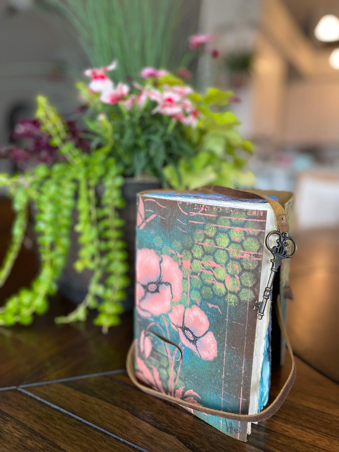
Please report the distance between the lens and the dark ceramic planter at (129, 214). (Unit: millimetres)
The depth is 478 millimetres.
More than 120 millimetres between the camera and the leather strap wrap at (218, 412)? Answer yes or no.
yes
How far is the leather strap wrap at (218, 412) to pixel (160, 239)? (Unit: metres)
0.131 metres or so.
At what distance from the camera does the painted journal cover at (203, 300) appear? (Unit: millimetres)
Roughly 294 millimetres from the viewpoint.
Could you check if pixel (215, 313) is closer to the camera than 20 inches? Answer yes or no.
yes
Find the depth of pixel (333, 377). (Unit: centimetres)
The depth is 36.3 centimetres.
